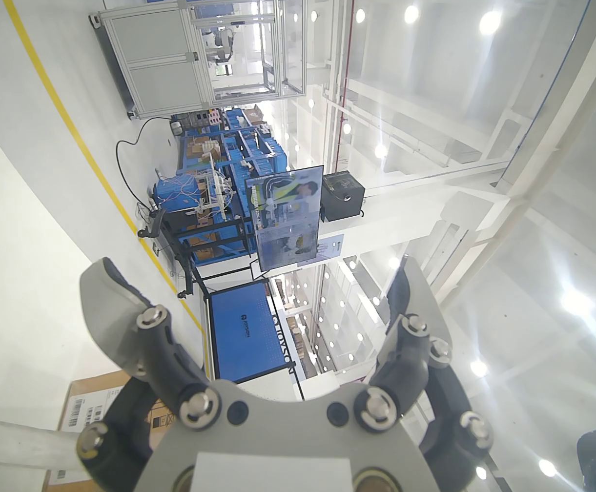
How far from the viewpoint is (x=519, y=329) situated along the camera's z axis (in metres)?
3.388

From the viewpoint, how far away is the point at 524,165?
3.021m

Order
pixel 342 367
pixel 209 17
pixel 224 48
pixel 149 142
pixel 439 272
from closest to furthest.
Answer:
pixel 209 17 → pixel 149 142 → pixel 224 48 → pixel 439 272 → pixel 342 367

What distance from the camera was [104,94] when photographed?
1.791m

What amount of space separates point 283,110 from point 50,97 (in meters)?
5.425

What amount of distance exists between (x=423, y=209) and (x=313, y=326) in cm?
389.6

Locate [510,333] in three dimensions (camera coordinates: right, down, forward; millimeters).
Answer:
(3286, 1350, 3504)

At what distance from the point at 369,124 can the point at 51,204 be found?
4.715 meters

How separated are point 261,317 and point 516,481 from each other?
4.614 meters

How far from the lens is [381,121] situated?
13.976ft

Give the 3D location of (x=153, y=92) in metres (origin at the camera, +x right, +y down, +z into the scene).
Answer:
(-1.439, -1.540, 2.205)

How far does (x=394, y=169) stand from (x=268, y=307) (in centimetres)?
337.5

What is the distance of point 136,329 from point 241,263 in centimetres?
360.4

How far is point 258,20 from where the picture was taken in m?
2.238

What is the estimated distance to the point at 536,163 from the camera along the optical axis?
293.5 centimetres

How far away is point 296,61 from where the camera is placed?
2880 millimetres

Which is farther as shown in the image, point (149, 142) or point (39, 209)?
point (149, 142)

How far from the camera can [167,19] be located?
186.6 centimetres

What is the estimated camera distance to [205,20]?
6.716ft

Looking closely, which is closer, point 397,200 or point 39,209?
point 39,209

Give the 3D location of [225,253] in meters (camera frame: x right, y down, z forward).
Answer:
(-1.061, 0.103, 3.370)

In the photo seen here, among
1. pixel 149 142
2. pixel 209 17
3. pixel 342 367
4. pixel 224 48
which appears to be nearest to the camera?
pixel 209 17

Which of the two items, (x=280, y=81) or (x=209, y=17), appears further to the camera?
(x=280, y=81)
